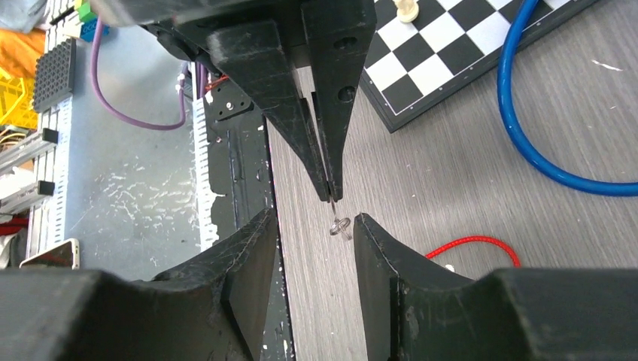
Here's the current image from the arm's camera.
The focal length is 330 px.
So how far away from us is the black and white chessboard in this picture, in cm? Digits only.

36.4

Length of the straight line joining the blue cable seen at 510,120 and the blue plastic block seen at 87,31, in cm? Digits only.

81.6

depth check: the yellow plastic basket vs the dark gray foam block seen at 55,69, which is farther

yellow plastic basket

